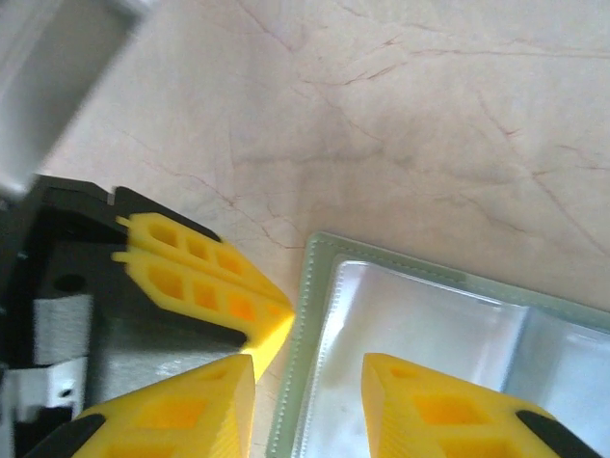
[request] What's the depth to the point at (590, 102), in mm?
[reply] 106 millimetres
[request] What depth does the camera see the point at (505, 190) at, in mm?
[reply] 118 millimetres
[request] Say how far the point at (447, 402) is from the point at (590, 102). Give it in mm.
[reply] 93 millimetres
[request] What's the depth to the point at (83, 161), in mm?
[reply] 214 millimetres
